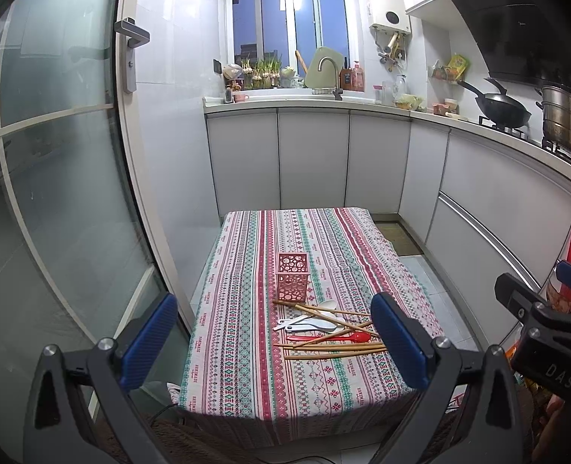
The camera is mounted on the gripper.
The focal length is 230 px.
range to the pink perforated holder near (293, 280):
0.474 meters
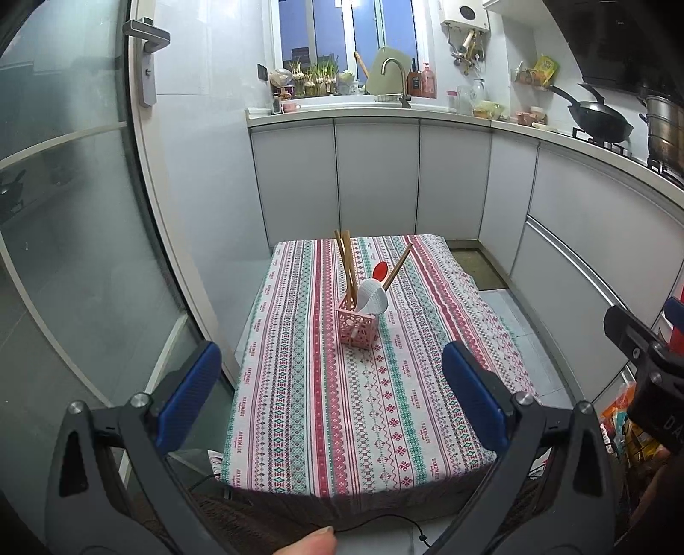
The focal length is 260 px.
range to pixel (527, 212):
0.890 meters
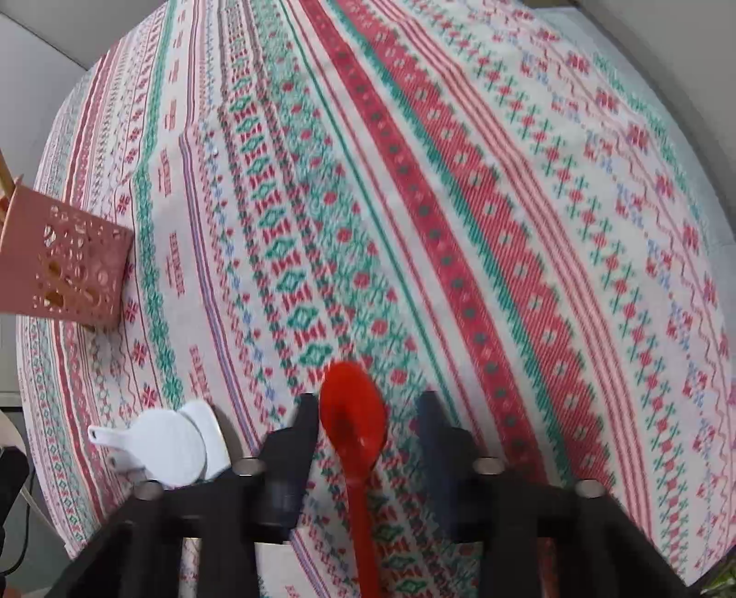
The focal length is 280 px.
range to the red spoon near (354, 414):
0.127 meters
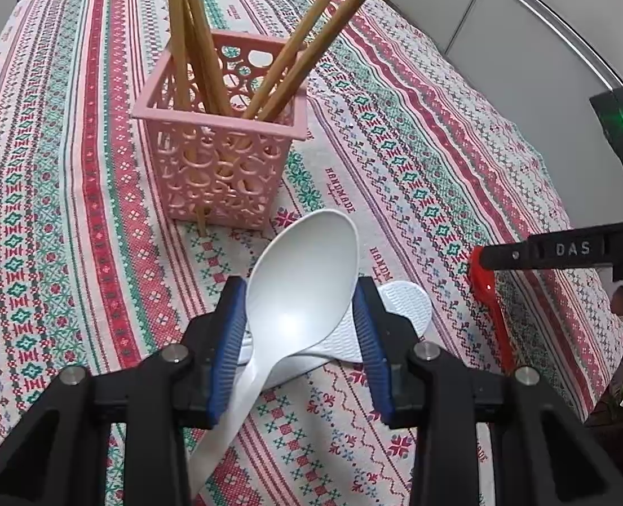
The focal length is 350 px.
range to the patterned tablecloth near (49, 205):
0.177 meters
